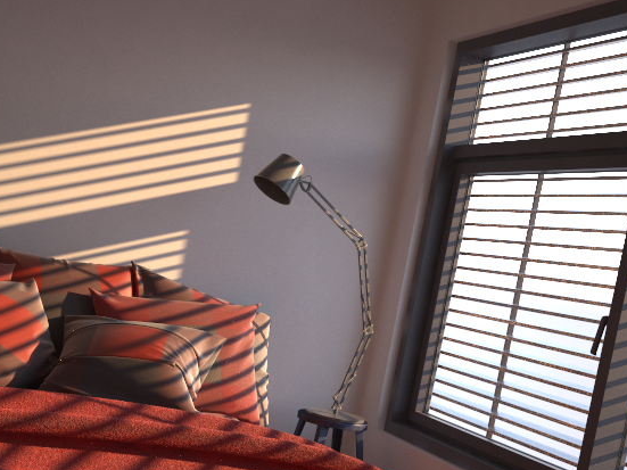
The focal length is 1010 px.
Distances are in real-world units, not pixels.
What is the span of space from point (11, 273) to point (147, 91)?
1102 millimetres

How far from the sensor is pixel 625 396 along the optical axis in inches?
144

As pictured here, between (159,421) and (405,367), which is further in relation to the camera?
(405,367)

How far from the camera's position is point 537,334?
4.25 metres

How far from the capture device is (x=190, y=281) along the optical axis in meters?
4.80

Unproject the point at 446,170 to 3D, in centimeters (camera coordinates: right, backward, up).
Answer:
(65, -503, 31)

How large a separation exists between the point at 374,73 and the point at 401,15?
32cm

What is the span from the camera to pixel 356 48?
5088 millimetres

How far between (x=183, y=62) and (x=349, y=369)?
1619 mm

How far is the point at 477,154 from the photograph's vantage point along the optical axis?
15.9ft

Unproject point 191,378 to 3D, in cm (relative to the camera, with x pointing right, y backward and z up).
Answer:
(-46, -379, -54)

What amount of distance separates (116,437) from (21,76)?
2314mm

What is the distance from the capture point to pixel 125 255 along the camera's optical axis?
4.67m

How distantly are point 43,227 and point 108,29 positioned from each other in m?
0.93

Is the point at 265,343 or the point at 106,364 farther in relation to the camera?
the point at 265,343

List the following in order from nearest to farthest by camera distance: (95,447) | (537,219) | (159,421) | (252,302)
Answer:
(95,447) → (159,421) → (537,219) → (252,302)

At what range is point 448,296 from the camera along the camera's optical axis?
4.94 metres

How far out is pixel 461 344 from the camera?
4762 millimetres

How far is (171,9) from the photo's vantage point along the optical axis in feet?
15.5

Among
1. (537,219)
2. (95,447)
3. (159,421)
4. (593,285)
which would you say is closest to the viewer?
(95,447)

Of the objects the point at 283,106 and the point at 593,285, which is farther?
the point at 283,106

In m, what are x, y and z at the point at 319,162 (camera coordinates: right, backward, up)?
(0.03, -5.03, 0.35)

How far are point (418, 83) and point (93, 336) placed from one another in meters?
2.29
